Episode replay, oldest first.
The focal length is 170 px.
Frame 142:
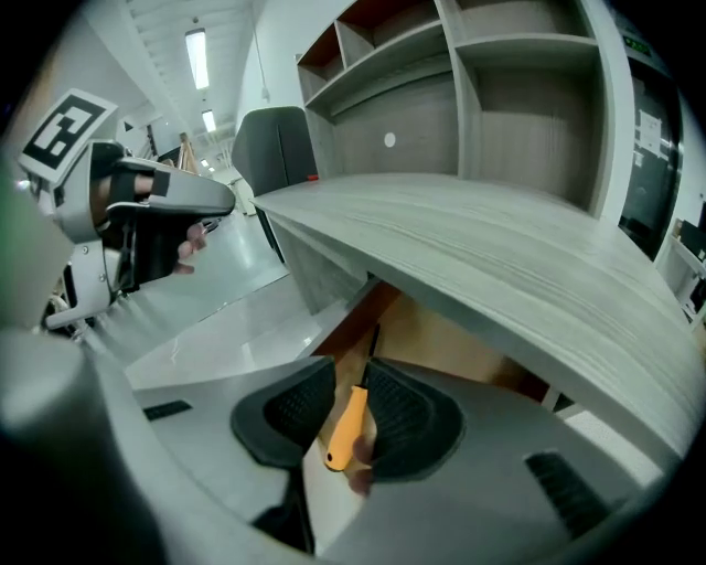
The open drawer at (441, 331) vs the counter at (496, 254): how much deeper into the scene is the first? Roughly 10.3 centimetres
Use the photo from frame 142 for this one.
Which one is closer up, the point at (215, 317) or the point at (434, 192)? The point at (434, 192)
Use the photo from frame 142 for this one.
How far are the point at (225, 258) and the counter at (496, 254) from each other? Roughly 171.8 centimetres
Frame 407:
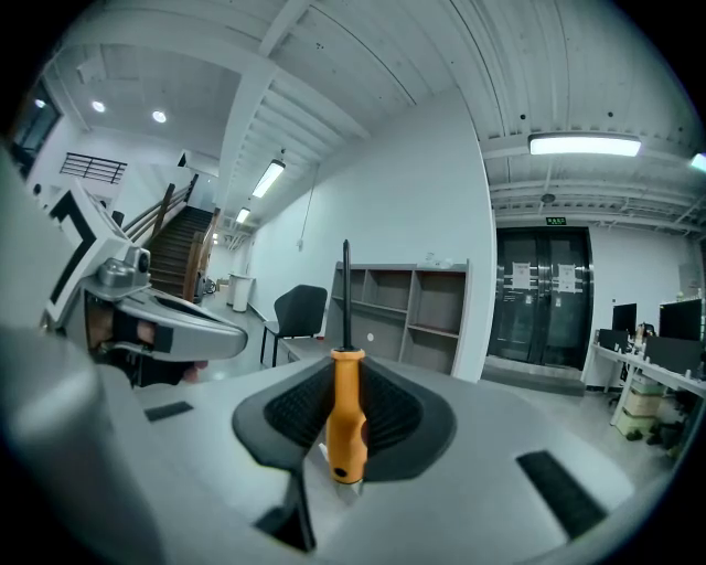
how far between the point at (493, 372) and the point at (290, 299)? Roughly 305.5 centimetres
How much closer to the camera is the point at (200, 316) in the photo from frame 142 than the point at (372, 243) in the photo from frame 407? 47.9 centimetres
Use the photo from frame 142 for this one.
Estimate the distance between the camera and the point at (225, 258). Roughly 127.3 centimetres
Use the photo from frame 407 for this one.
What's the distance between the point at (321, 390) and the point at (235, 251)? Roughly 574.3 centimetres
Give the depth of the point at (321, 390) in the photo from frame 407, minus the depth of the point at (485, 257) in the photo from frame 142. 2.2 centimetres
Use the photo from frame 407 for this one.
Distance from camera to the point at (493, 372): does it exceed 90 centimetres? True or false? True
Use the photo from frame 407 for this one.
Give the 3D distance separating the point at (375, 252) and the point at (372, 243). Roughly 8.1 centimetres
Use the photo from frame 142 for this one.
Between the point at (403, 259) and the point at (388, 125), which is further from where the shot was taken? The point at (388, 125)
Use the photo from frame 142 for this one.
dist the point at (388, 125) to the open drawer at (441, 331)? Roughly 61.5 centimetres
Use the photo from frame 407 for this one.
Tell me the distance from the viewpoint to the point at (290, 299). Roughly 110.5 centimetres
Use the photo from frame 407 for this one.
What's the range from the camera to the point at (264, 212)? Roughly 389.1 centimetres
